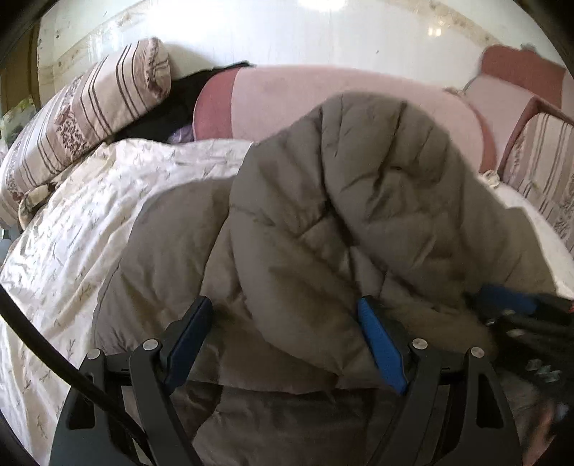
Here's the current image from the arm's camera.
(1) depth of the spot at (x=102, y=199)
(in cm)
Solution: 30.0 cm.
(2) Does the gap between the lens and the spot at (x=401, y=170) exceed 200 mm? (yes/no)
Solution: No.
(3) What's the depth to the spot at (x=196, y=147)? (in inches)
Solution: 15.2 in.
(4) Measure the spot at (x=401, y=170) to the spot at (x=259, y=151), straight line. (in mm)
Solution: 105 mm.
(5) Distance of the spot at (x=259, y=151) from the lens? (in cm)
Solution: 16.0 cm.
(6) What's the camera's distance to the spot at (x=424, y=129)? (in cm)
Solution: 13.0 cm.
